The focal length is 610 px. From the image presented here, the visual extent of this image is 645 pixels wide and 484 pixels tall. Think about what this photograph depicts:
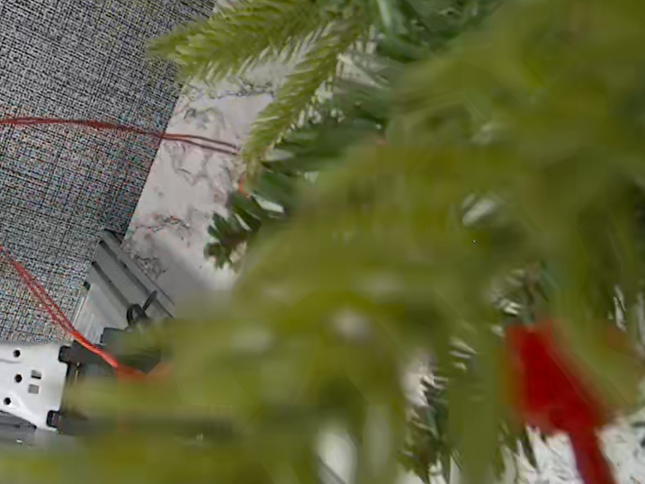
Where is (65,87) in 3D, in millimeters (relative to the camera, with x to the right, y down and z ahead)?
(-322, -182, 698)

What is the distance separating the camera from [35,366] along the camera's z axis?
1.478 ft

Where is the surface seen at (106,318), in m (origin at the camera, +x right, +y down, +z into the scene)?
(-0.284, 0.095, 0.753)

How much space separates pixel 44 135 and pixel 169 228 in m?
0.202

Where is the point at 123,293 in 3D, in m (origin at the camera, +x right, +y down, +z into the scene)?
(-0.253, 0.061, 0.732)

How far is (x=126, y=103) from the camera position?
29.90 inches

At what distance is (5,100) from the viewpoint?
2.148ft

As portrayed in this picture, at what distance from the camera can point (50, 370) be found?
0.455 metres

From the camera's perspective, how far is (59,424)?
1.465ft

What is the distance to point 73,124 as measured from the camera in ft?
2.366

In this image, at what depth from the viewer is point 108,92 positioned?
73.8 cm

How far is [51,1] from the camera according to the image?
2.143ft

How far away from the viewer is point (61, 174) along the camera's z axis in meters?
0.734
